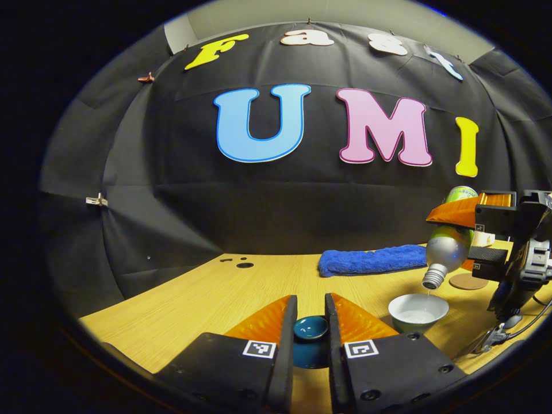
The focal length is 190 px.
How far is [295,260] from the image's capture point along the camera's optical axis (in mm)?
600

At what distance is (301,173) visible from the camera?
0.579m

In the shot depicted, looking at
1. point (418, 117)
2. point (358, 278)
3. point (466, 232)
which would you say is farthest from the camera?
point (418, 117)

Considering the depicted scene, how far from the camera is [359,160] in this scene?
544 mm

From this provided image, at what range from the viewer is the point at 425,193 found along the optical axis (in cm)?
53.3

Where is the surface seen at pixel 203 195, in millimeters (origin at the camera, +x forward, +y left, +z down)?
(623, 257, -45)

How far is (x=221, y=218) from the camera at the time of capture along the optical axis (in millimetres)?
645

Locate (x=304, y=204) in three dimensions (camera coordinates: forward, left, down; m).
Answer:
(0.603, -0.092, -0.007)

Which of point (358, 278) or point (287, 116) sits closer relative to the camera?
point (358, 278)

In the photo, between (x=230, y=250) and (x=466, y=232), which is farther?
(x=230, y=250)

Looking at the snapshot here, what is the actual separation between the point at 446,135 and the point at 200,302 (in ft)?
3.311

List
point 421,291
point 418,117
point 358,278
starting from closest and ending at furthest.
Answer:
1. point 421,291
2. point 358,278
3. point 418,117

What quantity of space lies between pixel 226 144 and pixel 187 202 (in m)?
0.269

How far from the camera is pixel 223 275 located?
0.476 meters

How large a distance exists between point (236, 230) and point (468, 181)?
1.009m

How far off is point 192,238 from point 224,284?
33.0 cm

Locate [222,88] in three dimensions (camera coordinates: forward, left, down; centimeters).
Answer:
(52.6, 22.4, -47.8)

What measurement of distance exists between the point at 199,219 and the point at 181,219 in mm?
80

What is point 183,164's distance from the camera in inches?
23.35

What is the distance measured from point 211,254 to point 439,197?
939mm

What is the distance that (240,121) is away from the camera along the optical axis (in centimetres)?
54.2

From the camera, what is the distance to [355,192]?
1.880 ft
